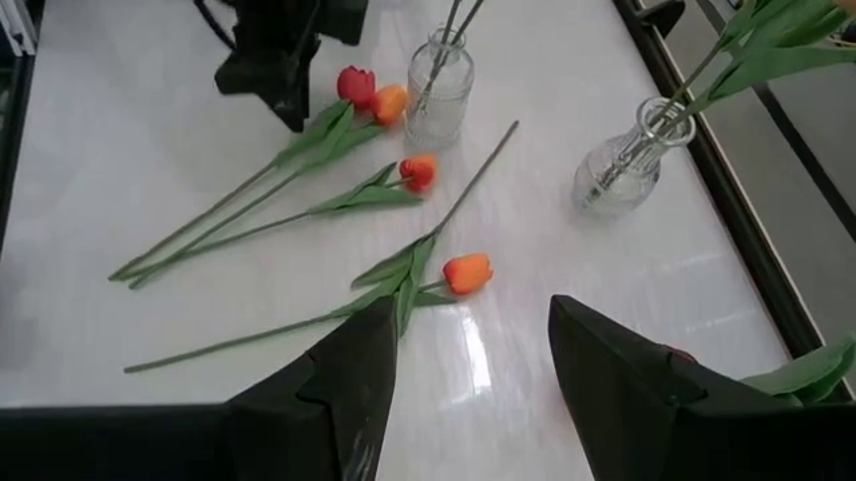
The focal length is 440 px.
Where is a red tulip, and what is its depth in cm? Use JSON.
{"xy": [355, 84], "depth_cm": 46.0}
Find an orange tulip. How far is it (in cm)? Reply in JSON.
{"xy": [468, 273], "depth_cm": 39.4}
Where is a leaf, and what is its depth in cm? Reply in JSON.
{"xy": [768, 64], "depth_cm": 24.1}
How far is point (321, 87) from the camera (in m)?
0.50
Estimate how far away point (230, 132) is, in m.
0.46
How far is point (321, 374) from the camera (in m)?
0.07
